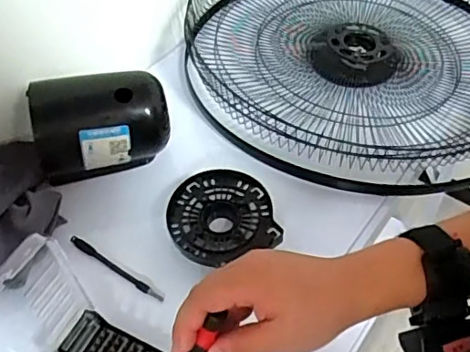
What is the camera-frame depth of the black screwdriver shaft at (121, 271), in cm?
56.0
